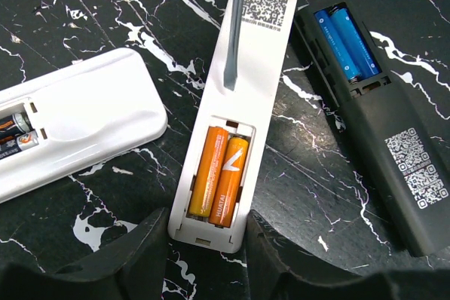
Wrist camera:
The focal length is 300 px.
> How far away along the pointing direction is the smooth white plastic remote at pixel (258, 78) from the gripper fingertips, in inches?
About 1.9 inches along the axis.
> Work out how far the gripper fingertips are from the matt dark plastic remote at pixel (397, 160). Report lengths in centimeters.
I'd put it at 10.5 centimeters.
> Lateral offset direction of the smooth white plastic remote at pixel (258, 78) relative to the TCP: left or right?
Easy: right.
